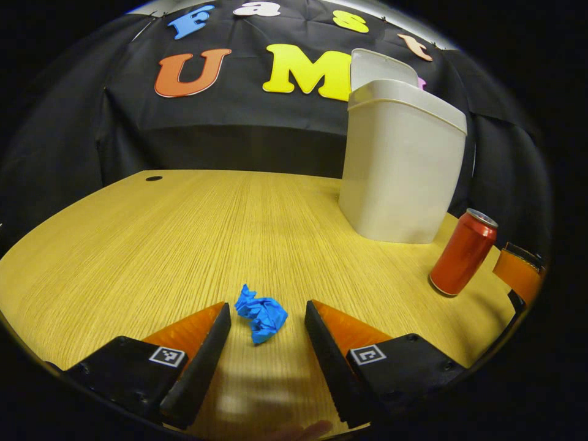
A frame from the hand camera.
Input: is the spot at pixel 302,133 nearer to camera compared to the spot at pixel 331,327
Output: no
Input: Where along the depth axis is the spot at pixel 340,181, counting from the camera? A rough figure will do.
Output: Looking through the camera, the spot at pixel 340,181 is about 63 centimetres away.
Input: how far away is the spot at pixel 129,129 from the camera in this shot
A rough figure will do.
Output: The image puts the spot at pixel 129,129 at a depth of 44 centimetres.
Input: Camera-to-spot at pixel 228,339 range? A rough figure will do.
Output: From where the picture was taken, the spot at pixel 228,339 is about 12 centimetres away.
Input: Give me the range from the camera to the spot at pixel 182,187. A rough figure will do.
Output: Seen from the camera, the spot at pixel 182,187 lies at a depth of 39 centimetres.
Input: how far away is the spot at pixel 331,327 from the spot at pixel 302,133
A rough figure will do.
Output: The spot at pixel 302,133 and the spot at pixel 331,327 sit about 61 centimetres from each other.
